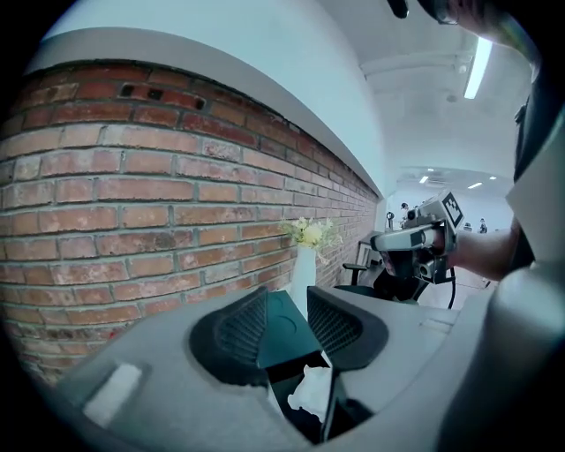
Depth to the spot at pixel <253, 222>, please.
43.1 cm
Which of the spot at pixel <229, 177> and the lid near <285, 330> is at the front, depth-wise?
the lid near <285, 330>
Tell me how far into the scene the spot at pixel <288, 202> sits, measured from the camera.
53.6 cm
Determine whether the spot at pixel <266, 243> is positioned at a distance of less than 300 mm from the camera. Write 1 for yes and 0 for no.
0
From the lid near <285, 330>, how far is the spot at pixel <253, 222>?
32.7 cm
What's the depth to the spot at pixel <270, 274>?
51.9 cm
